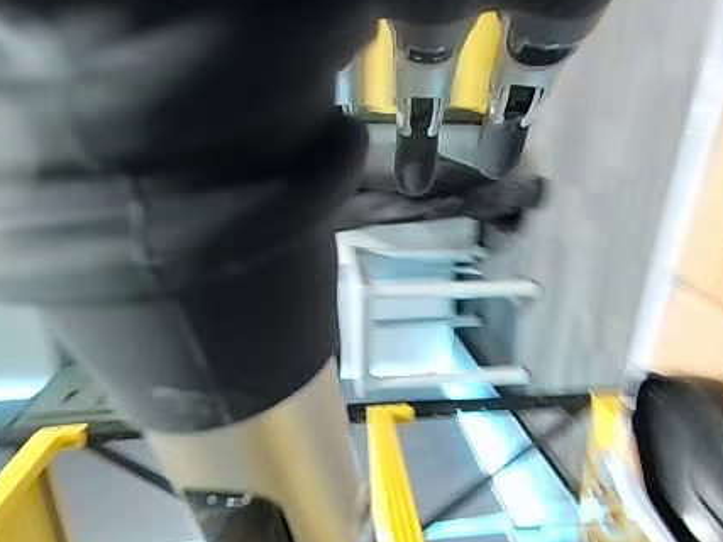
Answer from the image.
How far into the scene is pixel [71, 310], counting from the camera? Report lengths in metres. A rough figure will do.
0.06 m from the camera.
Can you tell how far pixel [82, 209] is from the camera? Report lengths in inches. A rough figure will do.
It's roughly 2 in from the lens.
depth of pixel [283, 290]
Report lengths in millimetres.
That's 70 mm.
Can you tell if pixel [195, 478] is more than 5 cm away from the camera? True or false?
true
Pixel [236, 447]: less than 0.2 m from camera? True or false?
true
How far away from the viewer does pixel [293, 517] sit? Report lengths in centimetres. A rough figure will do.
9 cm, roughly.
